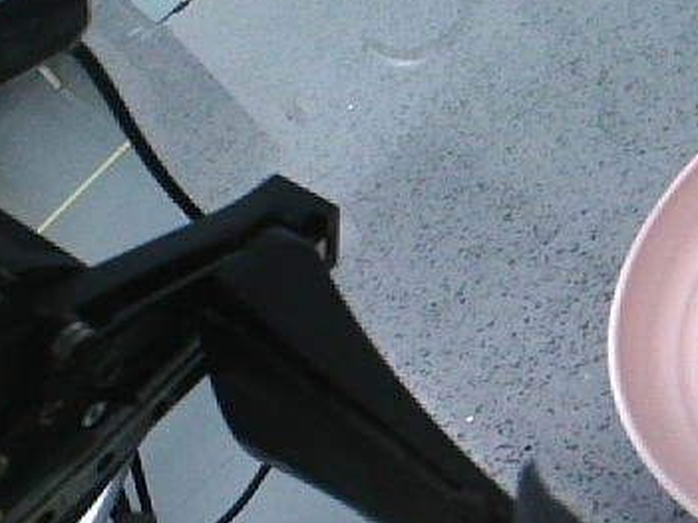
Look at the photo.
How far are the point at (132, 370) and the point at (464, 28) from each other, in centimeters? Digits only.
43.5
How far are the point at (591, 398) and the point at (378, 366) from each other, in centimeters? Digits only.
16.7
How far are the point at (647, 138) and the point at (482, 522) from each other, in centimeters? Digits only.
27.4
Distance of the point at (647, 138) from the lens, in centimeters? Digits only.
40.8
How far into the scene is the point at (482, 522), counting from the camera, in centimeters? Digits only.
17.1
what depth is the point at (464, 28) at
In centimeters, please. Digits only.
57.9
